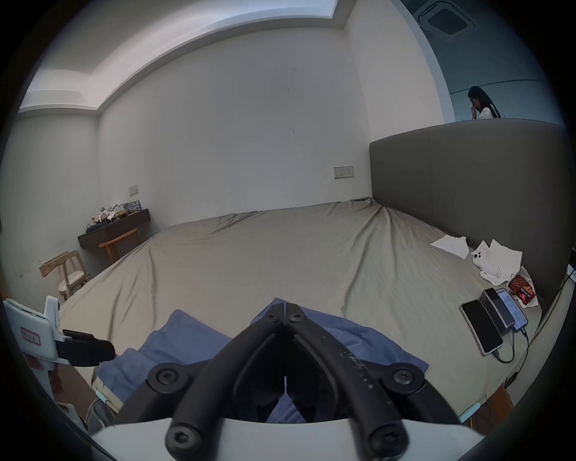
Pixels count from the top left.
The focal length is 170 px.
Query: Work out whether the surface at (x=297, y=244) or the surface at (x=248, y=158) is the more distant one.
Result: The surface at (x=248, y=158).
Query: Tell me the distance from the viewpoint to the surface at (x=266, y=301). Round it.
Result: 17 inches.
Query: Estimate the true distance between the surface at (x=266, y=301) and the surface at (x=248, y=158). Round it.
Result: 48 inches.
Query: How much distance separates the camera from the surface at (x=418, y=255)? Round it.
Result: 19 inches.
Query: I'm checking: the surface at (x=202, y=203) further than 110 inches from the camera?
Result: No.
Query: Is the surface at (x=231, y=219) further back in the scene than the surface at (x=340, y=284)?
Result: Yes.
